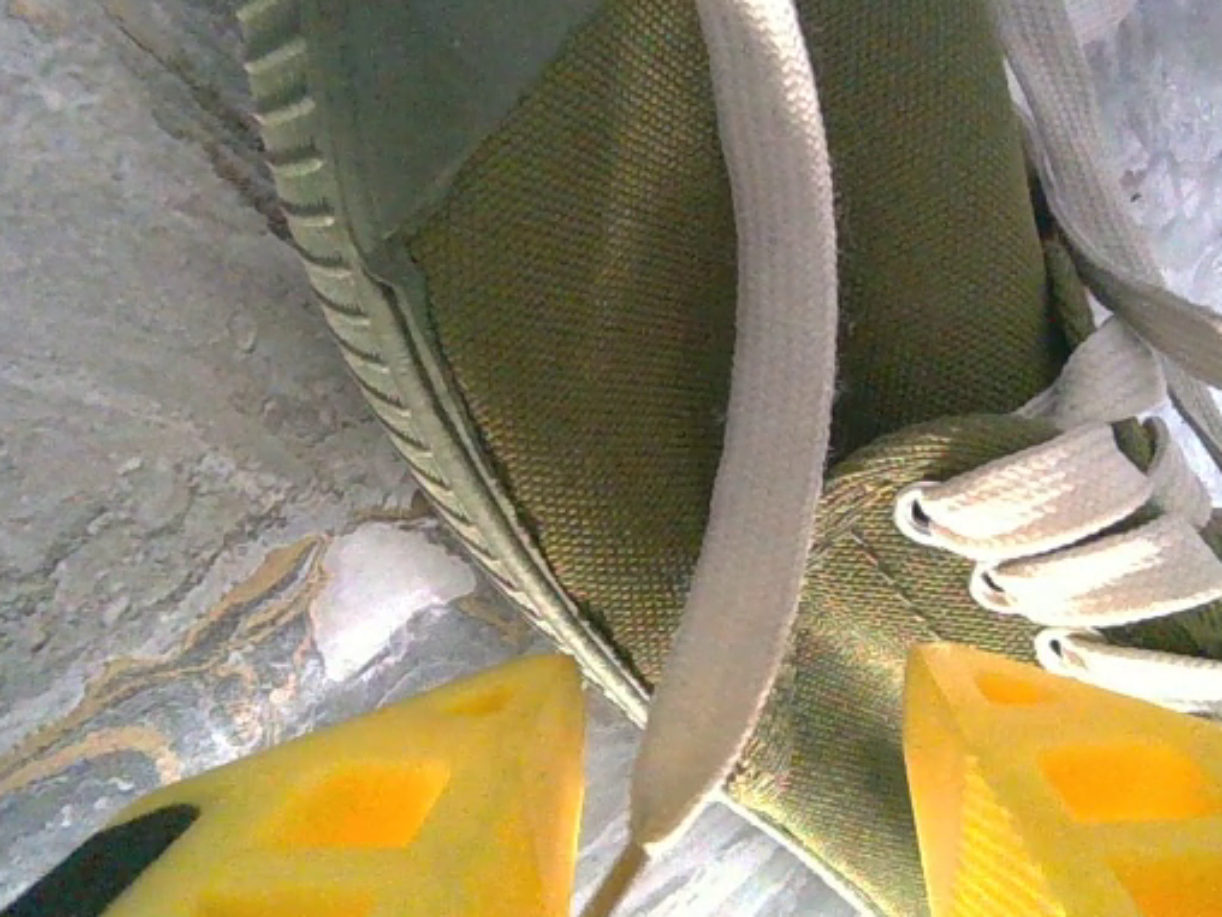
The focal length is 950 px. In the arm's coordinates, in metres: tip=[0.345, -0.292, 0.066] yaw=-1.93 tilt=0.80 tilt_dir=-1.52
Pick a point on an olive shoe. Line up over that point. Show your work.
Olive shoe: at (542, 318)
Spot straight below the gripper: (734, 698)
Offset right in the image ≈ -0.010 m
Offset up in the image ≈ 0.038 m
Image right, in the arm's axes = (cos(yaw), sin(yaw)) = (cos(-1.93), sin(-1.93)) = (-0.352, -0.936)
Image up, in the arm's axes = (-sin(yaw), cos(yaw)) = (0.936, -0.352)
Move = offset right * image right + offset up * image up = -0.010 * (-0.352, -0.936) + 0.038 * (0.936, -0.352) = (0.039, -0.004) m
Goal = tip + move = (0.345, -0.292) + (0.039, -0.004) = (0.384, -0.296) m
Length of the move = sqrt(0.039^2 + (-0.004)^2) = 0.039 m
Lined up to begin with (within 0.02 m)? 0.039 >= 0.02, so no
